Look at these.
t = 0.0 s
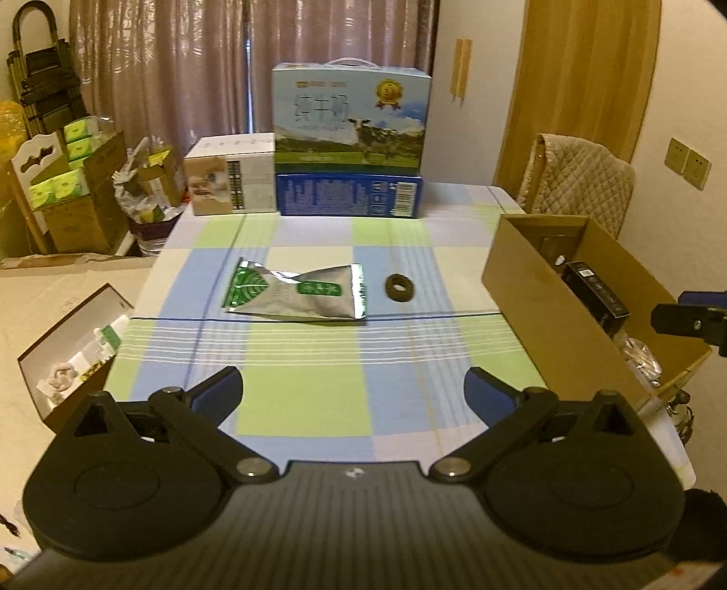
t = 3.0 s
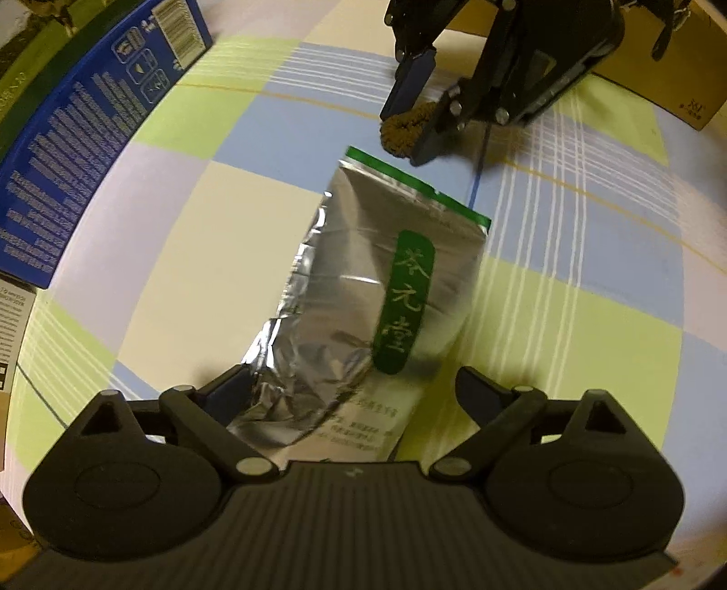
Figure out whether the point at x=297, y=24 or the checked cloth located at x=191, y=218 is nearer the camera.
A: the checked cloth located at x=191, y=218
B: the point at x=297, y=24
A: the checked cloth located at x=191, y=218
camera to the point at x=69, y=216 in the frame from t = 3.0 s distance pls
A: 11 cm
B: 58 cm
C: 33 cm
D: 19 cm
D: 19 cm
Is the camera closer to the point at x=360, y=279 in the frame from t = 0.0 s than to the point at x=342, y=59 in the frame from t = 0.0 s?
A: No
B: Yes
B: Yes
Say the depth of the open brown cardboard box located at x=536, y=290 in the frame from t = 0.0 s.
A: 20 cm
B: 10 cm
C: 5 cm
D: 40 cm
D: 40 cm
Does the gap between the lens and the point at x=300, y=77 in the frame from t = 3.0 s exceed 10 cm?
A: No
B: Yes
B: Yes
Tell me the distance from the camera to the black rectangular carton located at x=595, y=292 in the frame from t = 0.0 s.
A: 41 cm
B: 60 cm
A: 41 cm
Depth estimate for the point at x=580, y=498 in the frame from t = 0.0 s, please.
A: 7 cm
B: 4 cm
B: 4 cm
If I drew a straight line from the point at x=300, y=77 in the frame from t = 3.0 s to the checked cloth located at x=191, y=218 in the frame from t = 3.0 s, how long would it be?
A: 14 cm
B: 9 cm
A: 14 cm
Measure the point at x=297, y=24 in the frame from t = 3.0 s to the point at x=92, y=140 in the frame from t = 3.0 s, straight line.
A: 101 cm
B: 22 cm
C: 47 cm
B: 22 cm
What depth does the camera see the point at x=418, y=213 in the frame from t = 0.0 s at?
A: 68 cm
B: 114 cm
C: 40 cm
A: 68 cm
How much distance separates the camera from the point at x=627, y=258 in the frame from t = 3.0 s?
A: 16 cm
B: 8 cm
A: 16 cm
